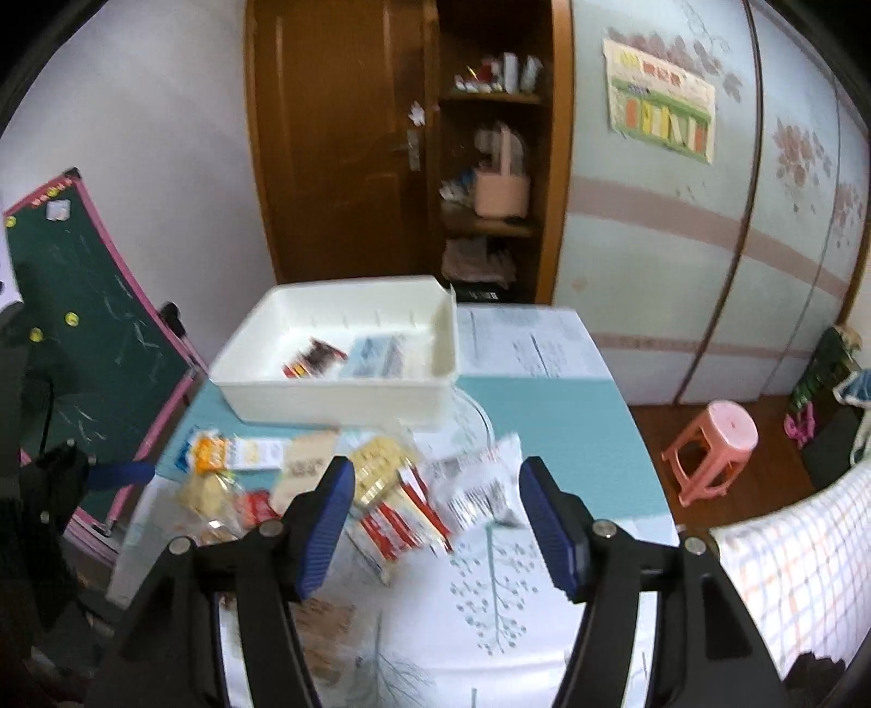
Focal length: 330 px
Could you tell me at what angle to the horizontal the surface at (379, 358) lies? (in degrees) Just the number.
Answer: 15
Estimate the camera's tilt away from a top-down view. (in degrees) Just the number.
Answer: 53
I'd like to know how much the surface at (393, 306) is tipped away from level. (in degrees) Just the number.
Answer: 87
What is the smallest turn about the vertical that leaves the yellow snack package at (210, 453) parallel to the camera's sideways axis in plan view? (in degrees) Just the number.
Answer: 13
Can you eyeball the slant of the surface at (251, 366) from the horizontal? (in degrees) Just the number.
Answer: 86
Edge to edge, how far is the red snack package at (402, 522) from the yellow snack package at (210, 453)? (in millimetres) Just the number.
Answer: 115
